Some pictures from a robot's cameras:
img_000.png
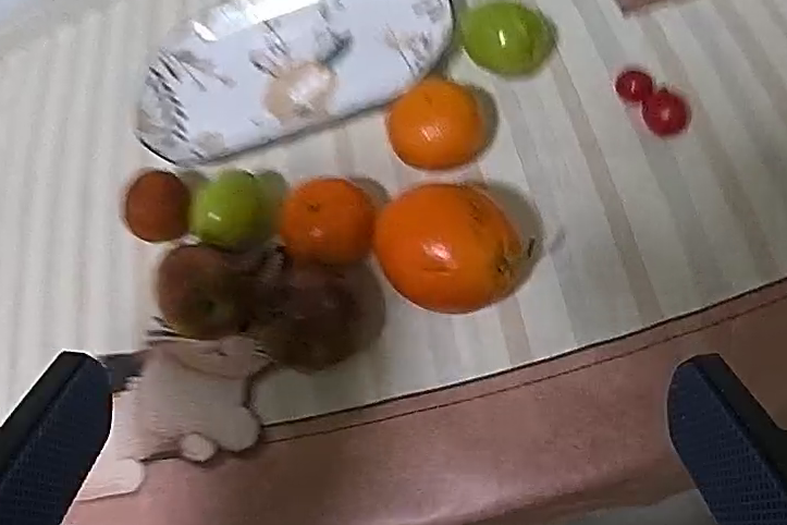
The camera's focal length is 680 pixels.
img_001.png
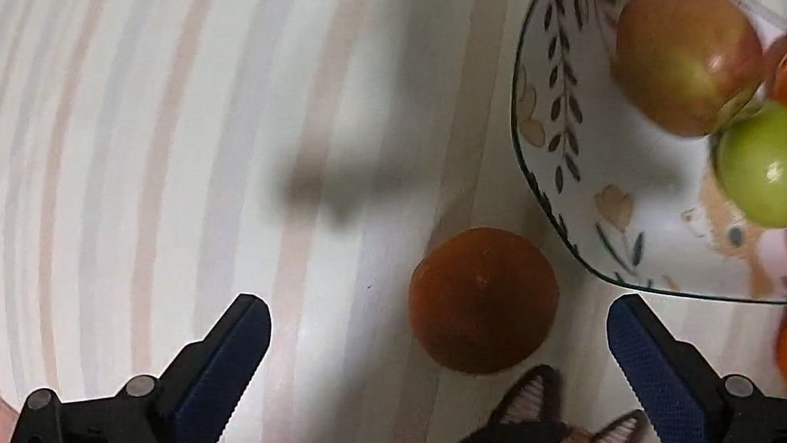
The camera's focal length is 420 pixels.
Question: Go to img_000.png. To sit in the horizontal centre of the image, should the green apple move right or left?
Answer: right

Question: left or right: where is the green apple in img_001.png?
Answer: right

